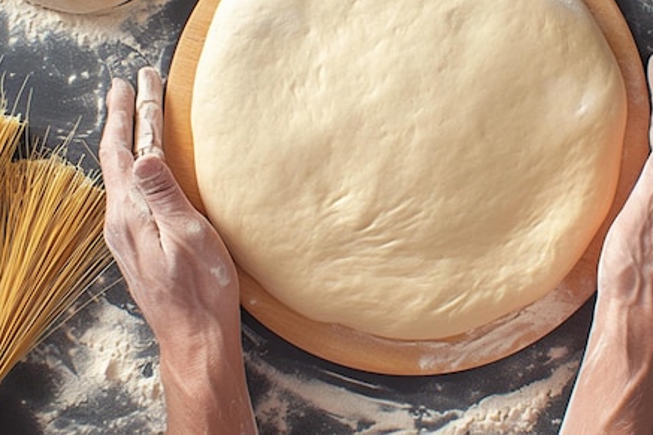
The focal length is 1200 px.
Query: The bundled straw bristles @ (36, 257) is how far from the round pizza dough @ (407, 124) (millimeters)?
Result: 287
